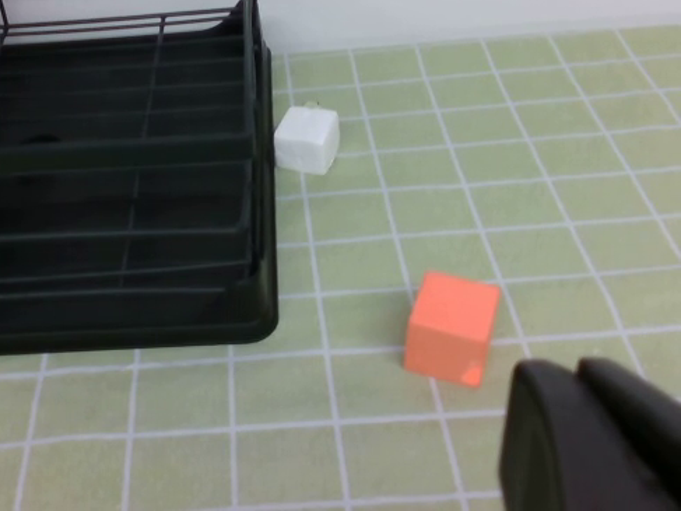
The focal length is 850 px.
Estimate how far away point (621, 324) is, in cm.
45.9
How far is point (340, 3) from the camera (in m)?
0.704
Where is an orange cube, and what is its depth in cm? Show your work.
Position in the image: (453, 326)
Opposite edges: (439, 380), (461, 279)
Size in the image = √((461 - 439)² + (380 - 279)²) = 103 px
Physical size ≈ 5.3 cm
Depth = focal length · physical size / size in the image = 850 · 5.3 / 103 = 43.7 cm
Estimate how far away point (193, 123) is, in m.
0.612
